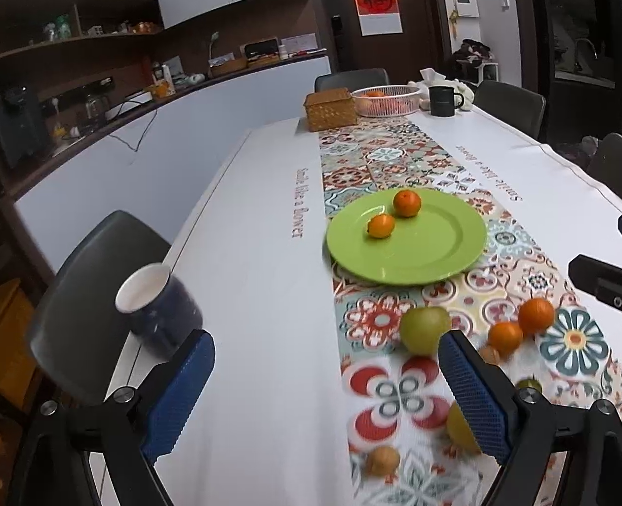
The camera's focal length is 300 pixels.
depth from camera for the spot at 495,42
The distance between the lens and the spot at 495,42 is 1487 mm.
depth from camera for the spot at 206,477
The distance between the lens and the spot at 206,477 is 205 mm.
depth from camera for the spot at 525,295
The distance between the lens and the spot at 525,295 is 278 mm.
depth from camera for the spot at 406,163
The distance between the lens and the spot at 406,163 is 598 mm.
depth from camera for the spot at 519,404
The distance between the lens and the spot at 519,404 is 61 mm.
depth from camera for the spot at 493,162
The distance between the lens and the spot at 493,162 is 540 mm.
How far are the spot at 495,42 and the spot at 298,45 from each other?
Straight-line distance, the spot at 495,42 to the spot at 298,45: 1437 mm.
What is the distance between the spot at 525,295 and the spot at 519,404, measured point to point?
The Euclidean distance from the spot at 525,295 to the spot at 519,404 measures 285 mm.
